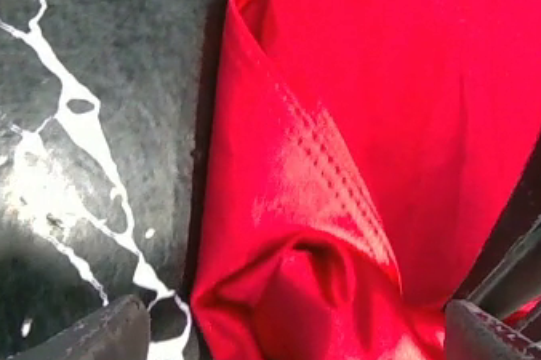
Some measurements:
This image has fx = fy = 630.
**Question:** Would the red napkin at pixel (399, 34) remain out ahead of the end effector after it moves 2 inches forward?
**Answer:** Yes.

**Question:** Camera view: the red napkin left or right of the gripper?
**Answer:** right

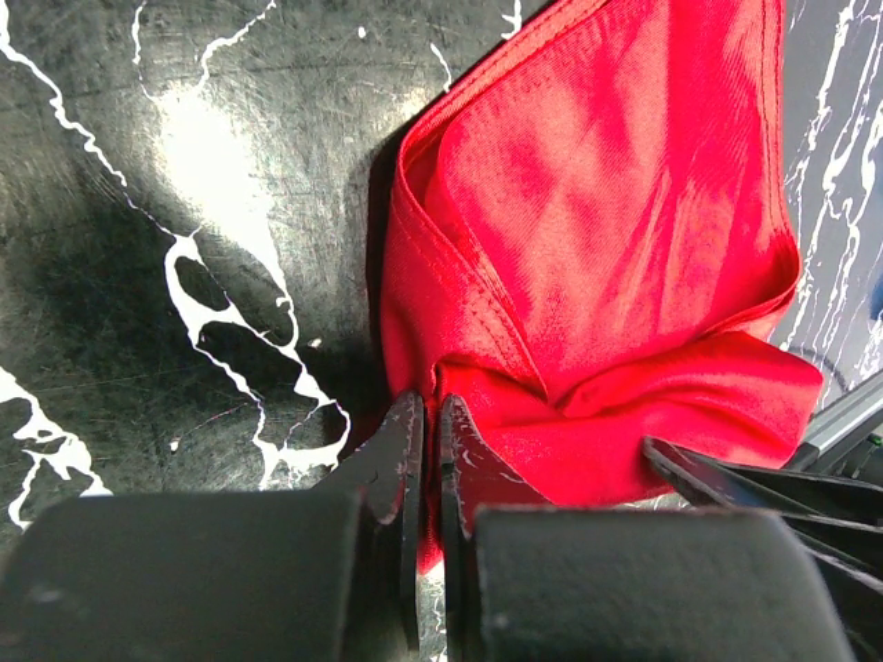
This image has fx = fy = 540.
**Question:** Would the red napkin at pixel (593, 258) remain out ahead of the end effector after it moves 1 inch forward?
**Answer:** Yes.

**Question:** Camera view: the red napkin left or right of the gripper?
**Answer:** right

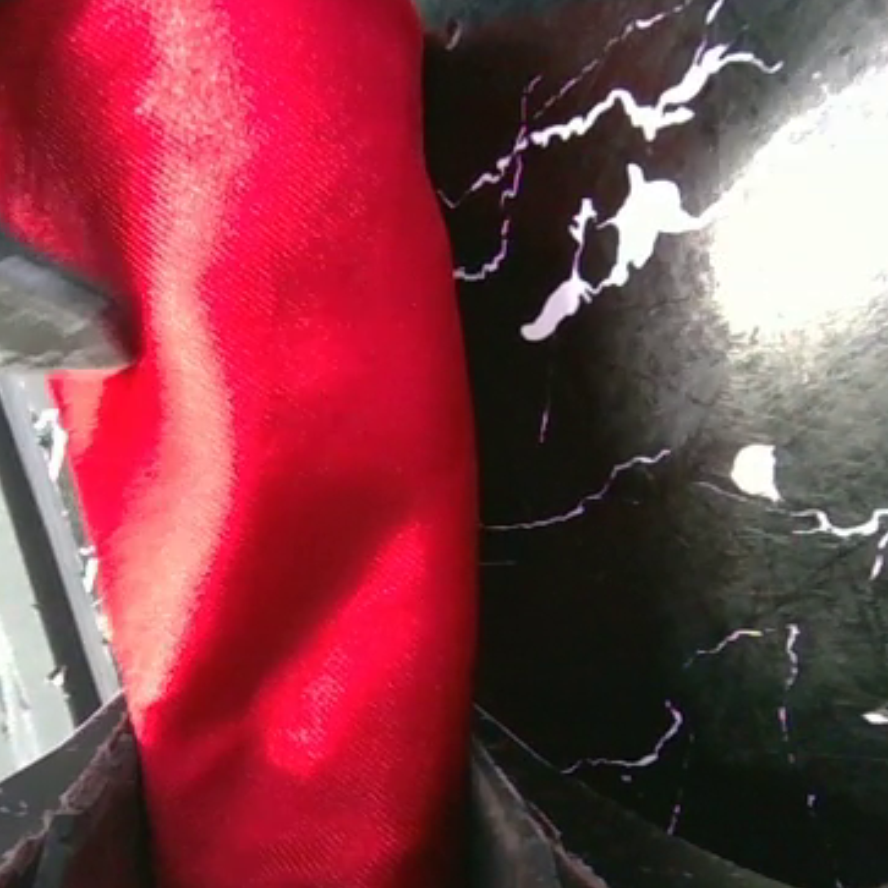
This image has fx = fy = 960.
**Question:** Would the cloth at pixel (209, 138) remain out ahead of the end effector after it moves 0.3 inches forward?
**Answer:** Yes.

